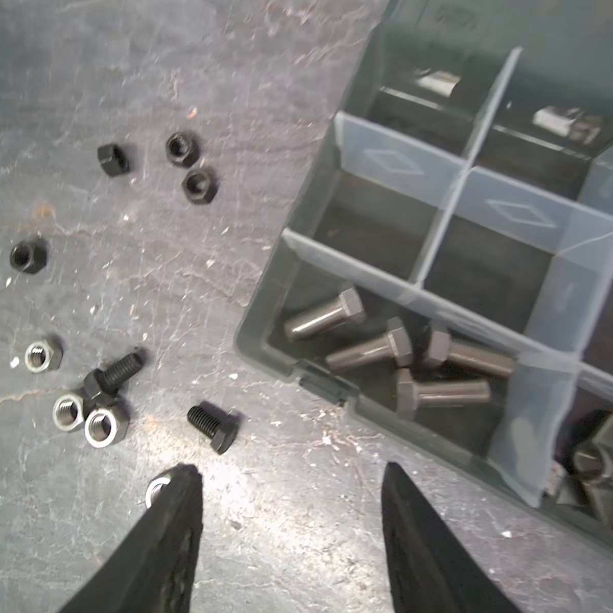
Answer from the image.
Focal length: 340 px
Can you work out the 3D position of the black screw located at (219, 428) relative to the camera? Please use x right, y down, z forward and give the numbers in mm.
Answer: (-44, 78, 211)
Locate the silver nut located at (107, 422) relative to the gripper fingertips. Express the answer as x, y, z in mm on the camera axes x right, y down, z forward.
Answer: (-128, 34, 146)
